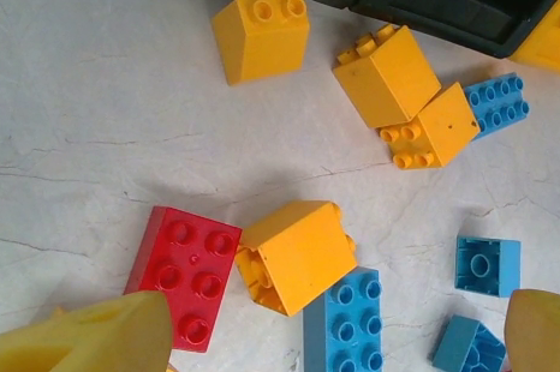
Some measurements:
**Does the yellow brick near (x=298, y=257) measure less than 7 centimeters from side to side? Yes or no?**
yes

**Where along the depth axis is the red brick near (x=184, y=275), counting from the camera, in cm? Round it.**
17 centimeters from the camera.

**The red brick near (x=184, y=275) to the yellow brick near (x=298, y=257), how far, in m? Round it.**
Just about 0.04 meters.

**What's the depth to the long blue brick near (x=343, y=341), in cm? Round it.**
I'd estimate 20 centimeters.

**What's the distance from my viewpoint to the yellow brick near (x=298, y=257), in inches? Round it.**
It's 7 inches away.

